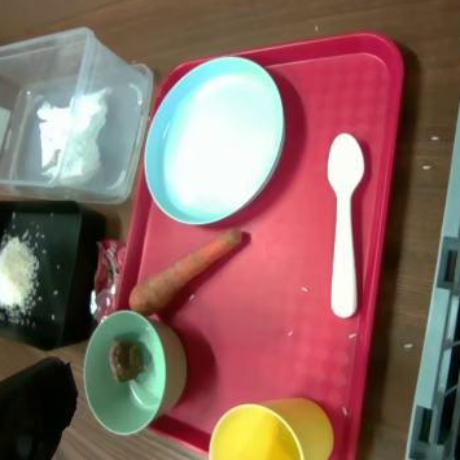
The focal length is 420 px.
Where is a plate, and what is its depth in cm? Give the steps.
Position in the image: (215, 134)
Edge pixels: (214, 60), (214, 220)
Span in pixels = 220 - 60 = 160 px
Actual span ~ 18.0 cm
Distance = focal length * actual span / span in pixels = 420 * 18.0 / 160 = 47.2 cm
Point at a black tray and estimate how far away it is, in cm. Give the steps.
Position in the image: (57, 226)
Edge pixels: (19, 340), (47, 201)
Span in pixels = sqrt((47 - 19)**2 + (340 - 201)**2) = 142 px
Actual span ~ 19.5 cm
Distance = focal length * actual span / span in pixels = 420 * 19.5 / 142 = 57.7 cm
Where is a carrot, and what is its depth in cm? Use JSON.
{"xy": [152, 293], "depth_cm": 43.2}
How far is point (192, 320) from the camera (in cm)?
44.0
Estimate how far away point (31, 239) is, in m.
0.618
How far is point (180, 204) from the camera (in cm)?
47.1
